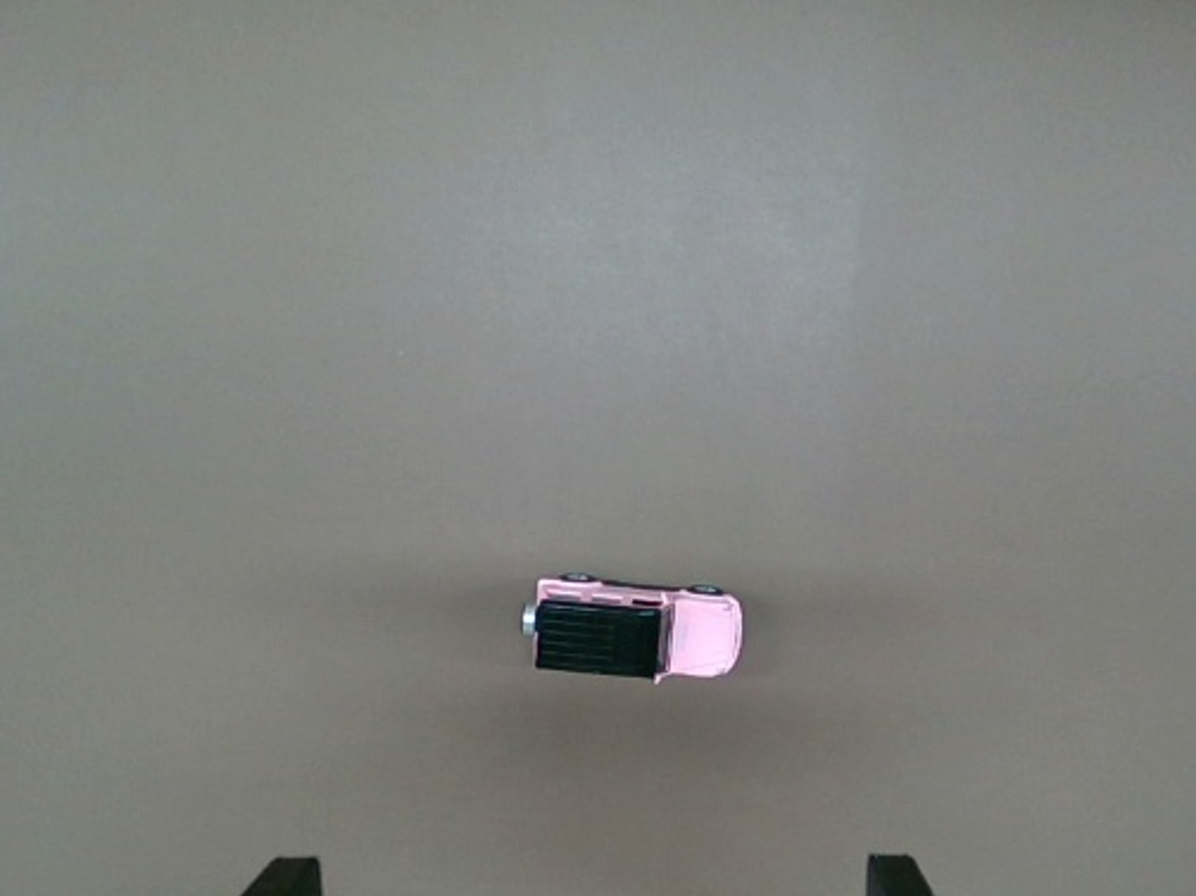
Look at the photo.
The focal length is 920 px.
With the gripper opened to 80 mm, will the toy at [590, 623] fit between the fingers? Yes.
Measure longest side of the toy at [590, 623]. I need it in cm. Around 12.9 cm long.
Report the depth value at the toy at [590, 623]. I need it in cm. Approximately 52.9 cm.
